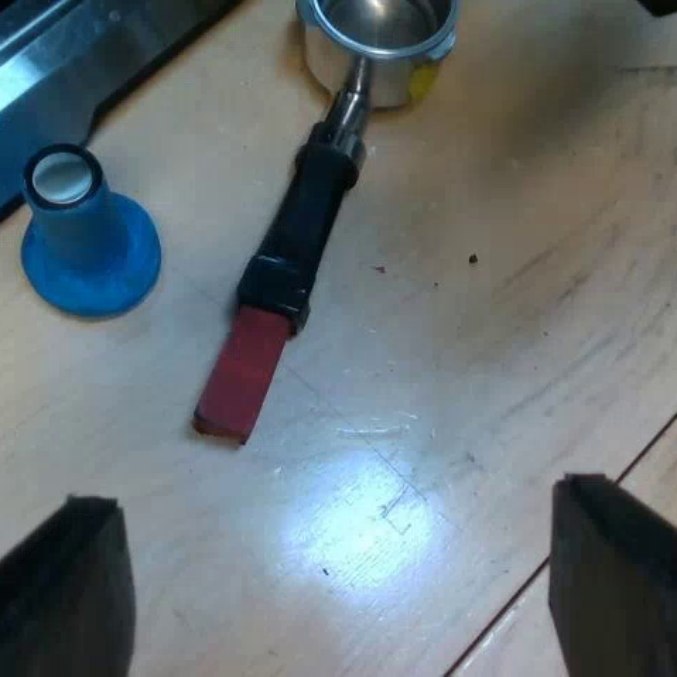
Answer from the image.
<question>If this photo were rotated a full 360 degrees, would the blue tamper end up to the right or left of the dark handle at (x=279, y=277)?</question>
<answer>left</answer>
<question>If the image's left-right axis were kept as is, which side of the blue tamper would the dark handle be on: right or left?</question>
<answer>right</answer>
